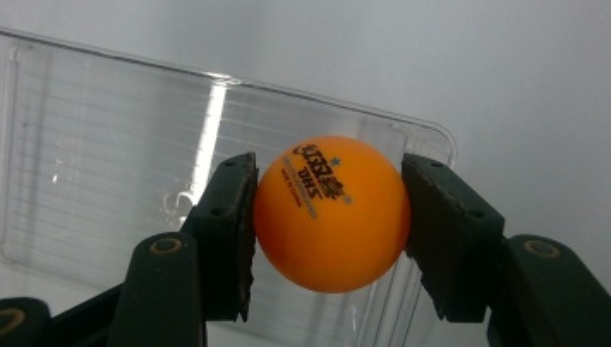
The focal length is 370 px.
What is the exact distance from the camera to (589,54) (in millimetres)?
187

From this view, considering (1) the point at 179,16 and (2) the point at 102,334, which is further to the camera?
(1) the point at 179,16

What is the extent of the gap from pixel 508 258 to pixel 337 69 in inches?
6.31

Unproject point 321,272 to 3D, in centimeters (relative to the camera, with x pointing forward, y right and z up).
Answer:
(7.6, 0.3, -2.0)

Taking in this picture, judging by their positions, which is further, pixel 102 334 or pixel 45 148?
pixel 45 148

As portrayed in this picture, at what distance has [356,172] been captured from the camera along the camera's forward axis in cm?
7.8

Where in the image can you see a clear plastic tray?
(105,177)

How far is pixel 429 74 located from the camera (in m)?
0.200

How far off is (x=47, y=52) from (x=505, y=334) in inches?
10.79

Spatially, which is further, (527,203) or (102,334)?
(527,203)

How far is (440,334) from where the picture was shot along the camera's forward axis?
0.741 ft

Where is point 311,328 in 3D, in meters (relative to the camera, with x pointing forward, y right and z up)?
(0.235, 0.004, -0.097)

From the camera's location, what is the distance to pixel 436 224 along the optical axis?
7.4 cm

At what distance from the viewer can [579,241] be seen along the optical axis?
0.205 meters

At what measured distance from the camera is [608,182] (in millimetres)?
198

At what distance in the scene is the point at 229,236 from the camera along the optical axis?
6.6cm

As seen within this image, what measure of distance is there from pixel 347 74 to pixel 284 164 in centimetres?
13.8

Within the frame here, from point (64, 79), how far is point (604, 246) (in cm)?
32.8
